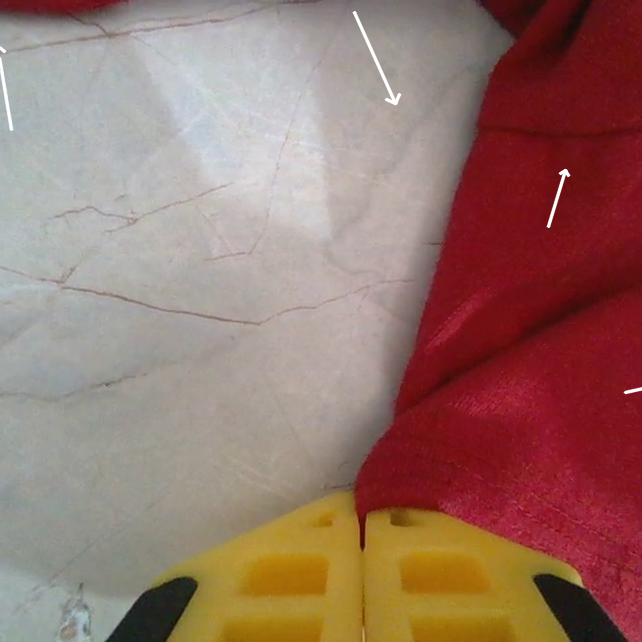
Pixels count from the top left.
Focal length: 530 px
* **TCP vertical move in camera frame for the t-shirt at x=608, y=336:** Up
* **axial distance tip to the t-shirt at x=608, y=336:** 2.3cm
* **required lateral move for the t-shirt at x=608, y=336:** Right
